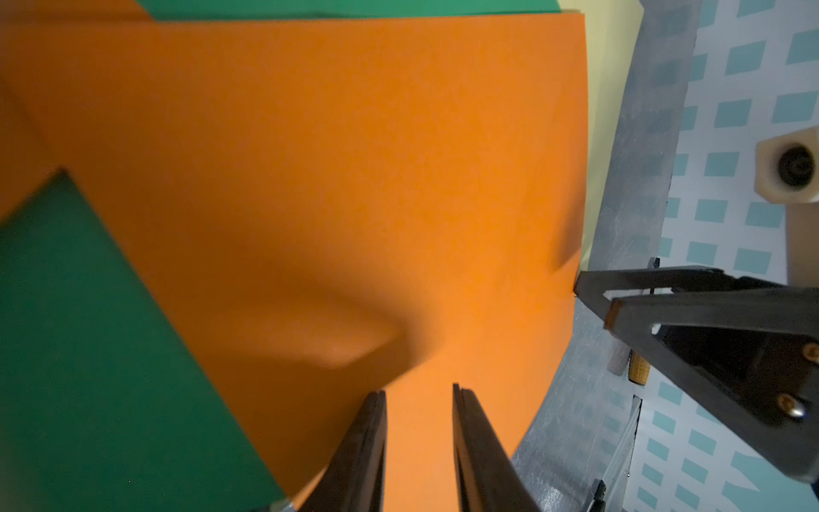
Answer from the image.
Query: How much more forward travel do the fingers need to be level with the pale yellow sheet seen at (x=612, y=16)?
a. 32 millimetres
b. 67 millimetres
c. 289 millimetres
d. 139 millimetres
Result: d
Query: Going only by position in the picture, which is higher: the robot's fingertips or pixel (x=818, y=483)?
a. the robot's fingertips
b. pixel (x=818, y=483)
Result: a
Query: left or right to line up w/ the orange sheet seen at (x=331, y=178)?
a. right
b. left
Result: b
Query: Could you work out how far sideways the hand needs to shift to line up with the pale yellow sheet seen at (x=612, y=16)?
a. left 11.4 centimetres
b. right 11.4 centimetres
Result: b
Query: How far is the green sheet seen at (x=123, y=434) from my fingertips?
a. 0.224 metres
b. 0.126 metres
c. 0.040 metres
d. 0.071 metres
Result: d
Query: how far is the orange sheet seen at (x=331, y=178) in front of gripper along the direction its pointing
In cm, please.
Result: 1.0 centimetres.
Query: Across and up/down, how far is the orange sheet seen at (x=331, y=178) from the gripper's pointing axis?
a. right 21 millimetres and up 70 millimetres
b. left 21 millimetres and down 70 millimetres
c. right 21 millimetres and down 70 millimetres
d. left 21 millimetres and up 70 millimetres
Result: d
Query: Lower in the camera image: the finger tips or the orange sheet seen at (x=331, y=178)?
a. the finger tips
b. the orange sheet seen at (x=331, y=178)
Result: a
